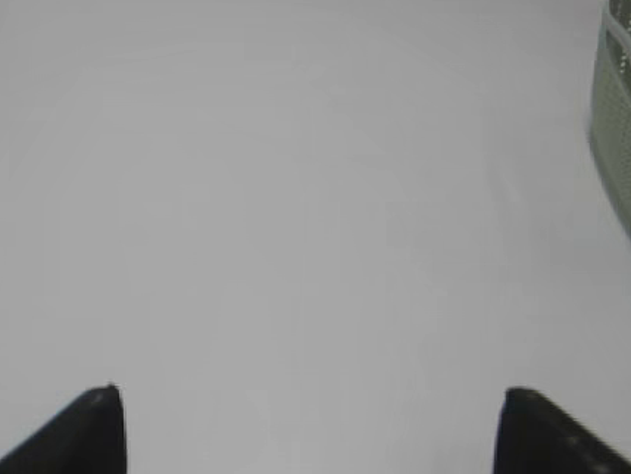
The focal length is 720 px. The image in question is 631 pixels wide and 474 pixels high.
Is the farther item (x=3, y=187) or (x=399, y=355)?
(x=3, y=187)

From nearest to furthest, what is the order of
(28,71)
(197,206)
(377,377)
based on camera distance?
(377,377) → (197,206) → (28,71)

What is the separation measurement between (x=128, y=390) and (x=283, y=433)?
8.6cm

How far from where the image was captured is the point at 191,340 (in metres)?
0.397

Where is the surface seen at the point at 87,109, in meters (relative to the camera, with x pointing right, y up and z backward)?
(-0.166, 0.093, -0.525)

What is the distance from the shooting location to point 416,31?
1.901ft

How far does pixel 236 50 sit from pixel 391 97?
13.2 centimetres

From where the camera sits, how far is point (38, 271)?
1.411 ft

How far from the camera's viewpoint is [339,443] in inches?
14.04

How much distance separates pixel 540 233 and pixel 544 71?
0.526ft

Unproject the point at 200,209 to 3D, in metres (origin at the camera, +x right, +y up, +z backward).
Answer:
(-0.073, 0.017, -0.461)

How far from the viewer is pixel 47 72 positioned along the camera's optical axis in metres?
0.553

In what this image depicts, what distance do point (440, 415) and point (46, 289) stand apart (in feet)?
0.772

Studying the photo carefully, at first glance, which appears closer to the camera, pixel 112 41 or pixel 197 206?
pixel 197 206

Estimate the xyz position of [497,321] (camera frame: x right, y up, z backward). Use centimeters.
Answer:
(10.0, -4.7, -40.1)

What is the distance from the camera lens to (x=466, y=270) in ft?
1.392

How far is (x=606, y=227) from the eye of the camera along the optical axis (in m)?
0.445

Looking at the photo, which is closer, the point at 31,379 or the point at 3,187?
the point at 31,379

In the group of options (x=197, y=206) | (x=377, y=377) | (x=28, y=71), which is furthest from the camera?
(x=28, y=71)

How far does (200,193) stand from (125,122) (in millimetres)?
93

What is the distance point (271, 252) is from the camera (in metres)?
0.436

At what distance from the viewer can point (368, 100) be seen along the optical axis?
0.526 meters

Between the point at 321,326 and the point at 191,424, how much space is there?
8.8 centimetres
